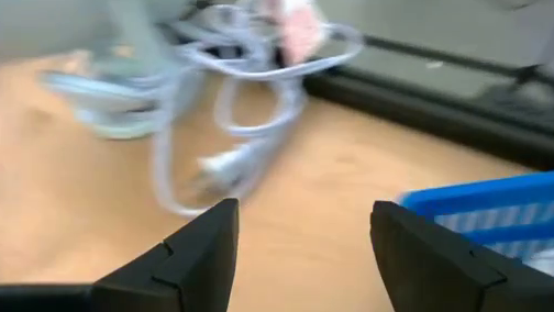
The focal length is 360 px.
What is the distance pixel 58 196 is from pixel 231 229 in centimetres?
20.7

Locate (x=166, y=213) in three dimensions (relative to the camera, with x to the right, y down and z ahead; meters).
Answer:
(-0.068, 0.036, 0.218)

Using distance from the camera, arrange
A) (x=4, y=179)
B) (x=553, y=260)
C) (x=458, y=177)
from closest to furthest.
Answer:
(x=553, y=260) → (x=458, y=177) → (x=4, y=179)

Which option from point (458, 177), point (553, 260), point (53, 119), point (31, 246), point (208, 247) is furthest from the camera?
point (53, 119)

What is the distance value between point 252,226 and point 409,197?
0.320ft

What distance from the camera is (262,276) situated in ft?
0.600

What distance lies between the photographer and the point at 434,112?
0.209 m

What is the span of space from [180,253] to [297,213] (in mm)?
136

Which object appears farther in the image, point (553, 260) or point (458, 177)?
point (458, 177)

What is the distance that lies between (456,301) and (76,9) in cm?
21.1

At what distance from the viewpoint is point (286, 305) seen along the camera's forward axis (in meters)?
0.171

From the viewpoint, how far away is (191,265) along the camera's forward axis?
64mm

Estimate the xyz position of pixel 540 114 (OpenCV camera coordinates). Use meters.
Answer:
(0.145, -0.023, 0.197)

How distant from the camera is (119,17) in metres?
0.199

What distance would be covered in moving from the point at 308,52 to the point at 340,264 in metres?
0.129

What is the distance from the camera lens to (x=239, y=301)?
17.6cm

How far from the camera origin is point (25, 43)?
7.06 inches

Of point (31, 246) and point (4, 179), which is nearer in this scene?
point (31, 246)

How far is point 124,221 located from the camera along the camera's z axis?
0.220 meters

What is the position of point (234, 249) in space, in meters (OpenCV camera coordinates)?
(-0.012, 0.026, 0.098)

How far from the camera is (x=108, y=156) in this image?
25.9cm

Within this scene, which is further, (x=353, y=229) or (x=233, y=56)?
(x=233, y=56)

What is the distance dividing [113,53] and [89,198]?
0.324 feet
